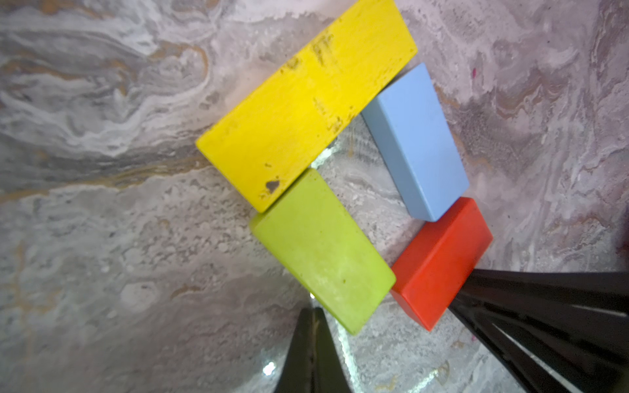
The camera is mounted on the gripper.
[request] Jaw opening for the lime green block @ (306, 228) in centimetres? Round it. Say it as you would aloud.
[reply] Three centimetres.
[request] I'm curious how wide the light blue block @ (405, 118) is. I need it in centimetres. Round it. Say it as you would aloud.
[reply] Three centimetres.
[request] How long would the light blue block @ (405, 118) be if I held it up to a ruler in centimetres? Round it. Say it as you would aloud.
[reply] Six centimetres.
